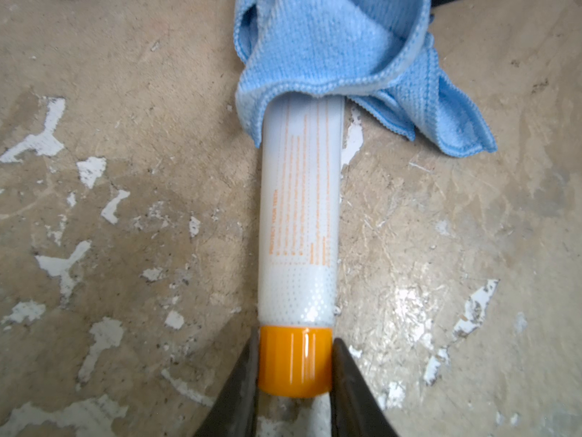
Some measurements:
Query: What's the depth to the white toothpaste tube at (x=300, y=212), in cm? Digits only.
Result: 9.7
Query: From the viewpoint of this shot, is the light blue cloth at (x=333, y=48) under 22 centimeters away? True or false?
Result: true
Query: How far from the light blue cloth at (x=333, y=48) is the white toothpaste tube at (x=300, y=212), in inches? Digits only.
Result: 2.5
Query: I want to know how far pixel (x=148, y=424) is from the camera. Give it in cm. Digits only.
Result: 9.9
